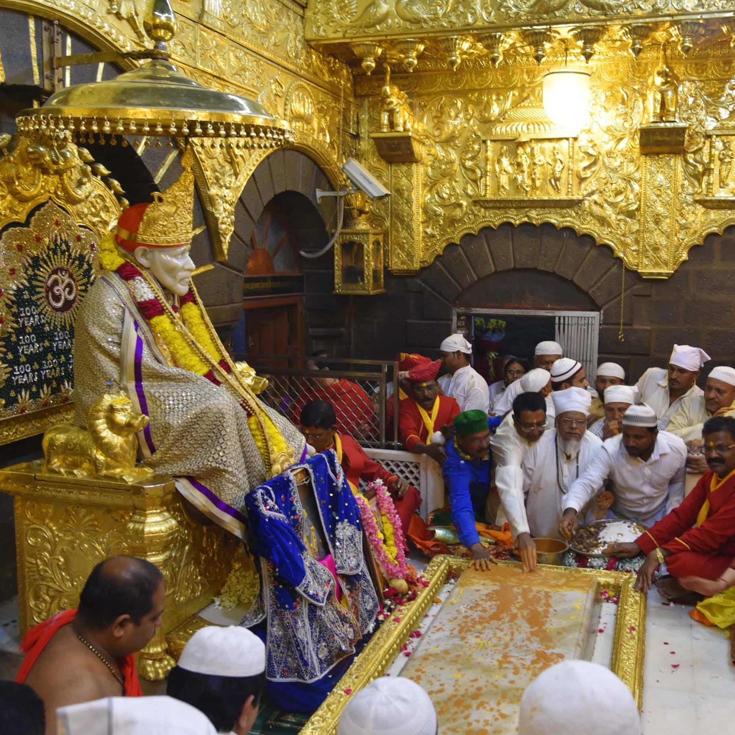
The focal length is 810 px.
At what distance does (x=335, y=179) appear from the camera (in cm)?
777

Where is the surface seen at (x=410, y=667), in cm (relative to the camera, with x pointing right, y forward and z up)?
(19, 353, -130)

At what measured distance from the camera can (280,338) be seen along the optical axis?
7772mm

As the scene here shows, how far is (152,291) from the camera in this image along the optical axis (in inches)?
155

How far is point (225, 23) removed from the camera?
19.0 feet

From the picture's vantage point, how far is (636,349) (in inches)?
299

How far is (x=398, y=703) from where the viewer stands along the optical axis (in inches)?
70.7

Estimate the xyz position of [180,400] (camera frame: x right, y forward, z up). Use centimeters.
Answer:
(-85, 370, -15)

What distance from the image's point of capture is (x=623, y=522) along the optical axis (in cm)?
485

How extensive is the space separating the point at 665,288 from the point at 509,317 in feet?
4.81

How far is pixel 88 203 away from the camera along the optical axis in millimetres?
4435

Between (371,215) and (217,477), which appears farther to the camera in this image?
(371,215)

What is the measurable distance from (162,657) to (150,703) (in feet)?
7.06

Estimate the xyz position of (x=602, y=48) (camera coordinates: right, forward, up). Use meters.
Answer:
(2.09, 7.22, 2.84)

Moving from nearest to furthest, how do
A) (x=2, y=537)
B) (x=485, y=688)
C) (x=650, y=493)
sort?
(x=485, y=688) → (x=2, y=537) → (x=650, y=493)

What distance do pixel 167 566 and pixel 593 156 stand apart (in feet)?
18.7

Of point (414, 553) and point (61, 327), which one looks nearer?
point (61, 327)

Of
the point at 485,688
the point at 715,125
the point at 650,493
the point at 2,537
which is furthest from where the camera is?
the point at 715,125

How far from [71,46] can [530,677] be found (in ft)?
12.7

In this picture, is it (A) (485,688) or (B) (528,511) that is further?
(B) (528,511)

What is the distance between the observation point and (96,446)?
11.7ft

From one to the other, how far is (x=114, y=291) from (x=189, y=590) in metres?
1.43

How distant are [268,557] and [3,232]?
1.99 metres
